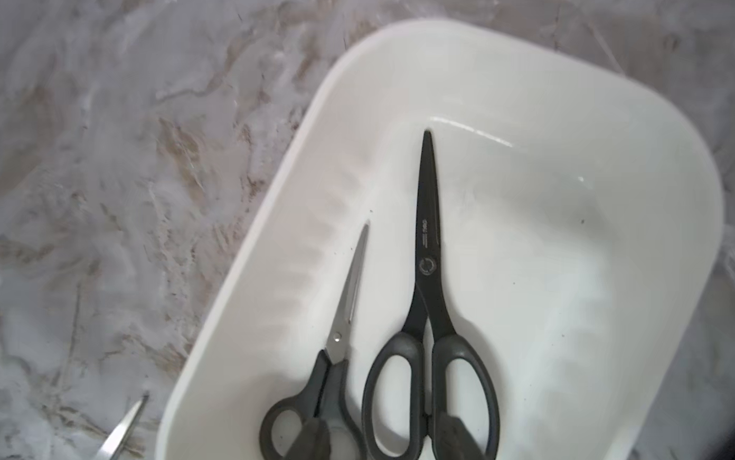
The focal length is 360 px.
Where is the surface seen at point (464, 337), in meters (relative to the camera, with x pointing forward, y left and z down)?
(0.194, -0.054, 0.055)

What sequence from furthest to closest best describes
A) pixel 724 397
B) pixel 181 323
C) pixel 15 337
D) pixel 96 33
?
pixel 96 33 > pixel 15 337 > pixel 181 323 > pixel 724 397

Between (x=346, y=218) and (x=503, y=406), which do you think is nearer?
(x=503, y=406)

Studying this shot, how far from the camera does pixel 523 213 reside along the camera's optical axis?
193 millimetres

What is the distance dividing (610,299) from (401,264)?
0.110m

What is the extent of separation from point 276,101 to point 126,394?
21.6cm

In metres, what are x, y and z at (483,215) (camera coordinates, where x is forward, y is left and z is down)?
(0.199, -0.066, -0.008)

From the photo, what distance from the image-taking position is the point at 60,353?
10.81 inches

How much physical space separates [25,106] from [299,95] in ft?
0.855

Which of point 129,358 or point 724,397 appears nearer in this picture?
point 724,397

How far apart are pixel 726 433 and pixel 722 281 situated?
2.57 inches

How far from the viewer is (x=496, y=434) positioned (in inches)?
7.01

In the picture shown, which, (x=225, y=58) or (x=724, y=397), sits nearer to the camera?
(x=724, y=397)

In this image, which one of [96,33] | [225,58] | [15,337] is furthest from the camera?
[96,33]

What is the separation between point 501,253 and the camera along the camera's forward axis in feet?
0.635

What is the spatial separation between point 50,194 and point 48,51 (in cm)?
12.3

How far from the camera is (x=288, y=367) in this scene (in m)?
0.223

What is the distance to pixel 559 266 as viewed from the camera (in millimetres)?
185

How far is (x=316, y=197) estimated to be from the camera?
0.197m

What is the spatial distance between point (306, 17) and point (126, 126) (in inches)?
6.35

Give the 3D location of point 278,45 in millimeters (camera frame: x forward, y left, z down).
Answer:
(258, 63, -122)

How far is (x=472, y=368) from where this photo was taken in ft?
0.611

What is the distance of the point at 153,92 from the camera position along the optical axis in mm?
284
